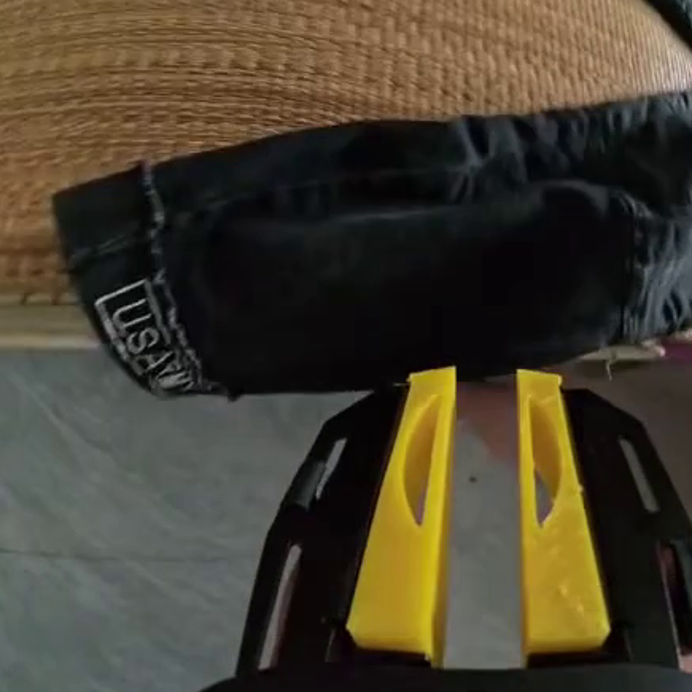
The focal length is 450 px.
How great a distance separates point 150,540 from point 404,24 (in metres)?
1.157

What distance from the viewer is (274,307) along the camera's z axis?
0.876 ft

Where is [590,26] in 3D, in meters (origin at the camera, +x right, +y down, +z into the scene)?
(0.200, -0.304, 0.311)

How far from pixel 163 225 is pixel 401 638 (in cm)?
25.3

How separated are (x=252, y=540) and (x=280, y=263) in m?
0.985

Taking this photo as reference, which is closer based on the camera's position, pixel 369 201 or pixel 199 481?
pixel 369 201

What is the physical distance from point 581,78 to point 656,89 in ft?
0.334

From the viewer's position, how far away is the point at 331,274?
10.40 inches

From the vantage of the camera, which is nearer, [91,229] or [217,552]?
[91,229]

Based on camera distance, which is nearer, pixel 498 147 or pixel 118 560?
pixel 498 147

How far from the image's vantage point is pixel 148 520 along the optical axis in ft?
3.401

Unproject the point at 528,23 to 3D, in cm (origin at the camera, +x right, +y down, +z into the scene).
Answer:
(13.2, -27.6, 30.0)

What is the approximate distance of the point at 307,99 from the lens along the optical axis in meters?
0.273

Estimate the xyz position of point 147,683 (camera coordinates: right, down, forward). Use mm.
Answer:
(-640, 908, 1025)

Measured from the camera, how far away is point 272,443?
1.099 metres

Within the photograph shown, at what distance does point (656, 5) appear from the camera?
32.5 cm

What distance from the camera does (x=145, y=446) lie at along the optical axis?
1.036 metres

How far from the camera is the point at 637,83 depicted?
1.051 ft

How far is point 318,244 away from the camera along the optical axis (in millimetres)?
263

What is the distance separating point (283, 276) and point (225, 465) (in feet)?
2.985

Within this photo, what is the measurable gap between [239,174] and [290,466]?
0.932 m
